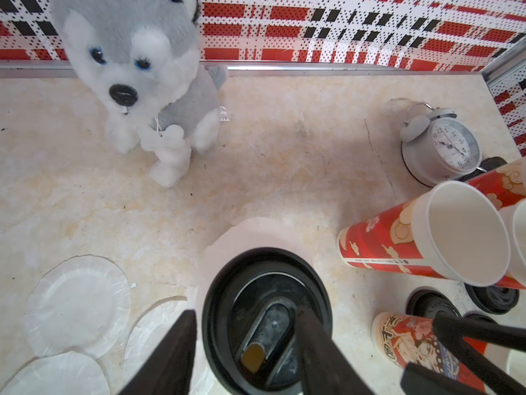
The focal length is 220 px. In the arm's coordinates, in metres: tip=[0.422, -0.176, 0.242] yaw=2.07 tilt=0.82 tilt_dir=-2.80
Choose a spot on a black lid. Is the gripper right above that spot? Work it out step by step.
Black lid: pixel (266, 283)
Going straight down, the gripper lands at: (233, 307)
Error right in the picture ≈ 0.021 m
Error up in the picture ≈ 0.014 m
Picture right, in the arm's axes = (cos(yaw), sin(yaw)) = (cos(2.07), sin(2.07)) = (-0.479, 0.878)
Picture up, in the arm's axes = (-sin(yaw), cos(yaw)) = (-0.878, -0.479)
Move = error right × picture right + error up × picture up = 0.021 × (-0.479, 0.878) + 0.014 × (-0.878, -0.479) = (-0.022, 0.012) m
Target = tip + move = (0.422, -0.176) + (-0.022, 0.012) = (0.400, -0.164) m
Distance to move = √((-0.022)² + 0.012²) = 0.025 m
Lined up (within 0.02 m)? 0.025 ≥ 0.02, so no
